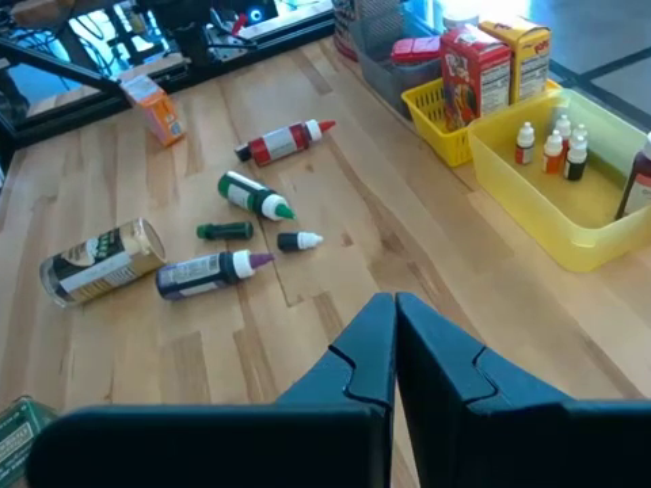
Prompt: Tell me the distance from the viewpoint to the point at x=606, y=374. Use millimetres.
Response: I'd say 313 millimetres.

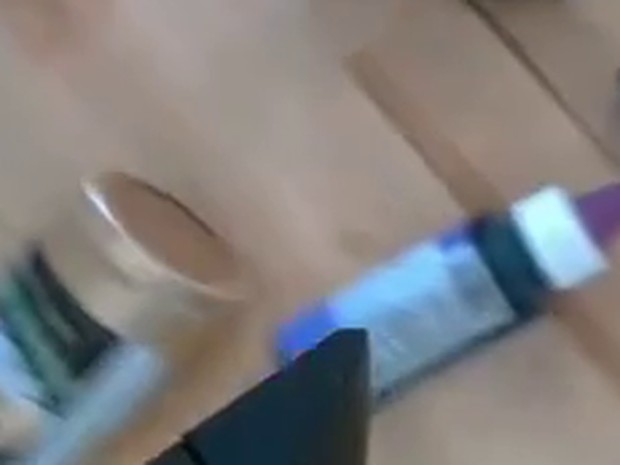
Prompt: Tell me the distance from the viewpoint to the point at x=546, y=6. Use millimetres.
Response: I'd say 260 millimetres.

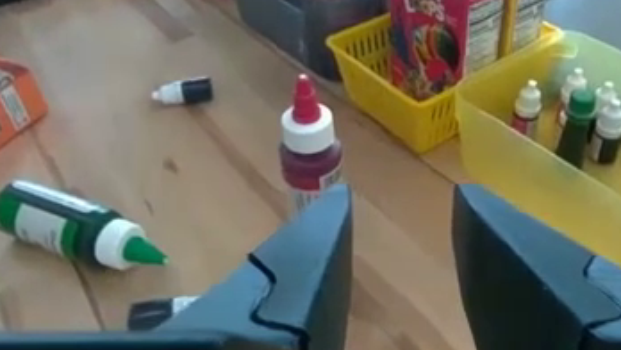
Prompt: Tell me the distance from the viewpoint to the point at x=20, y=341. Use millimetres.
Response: I'd say 37 millimetres.

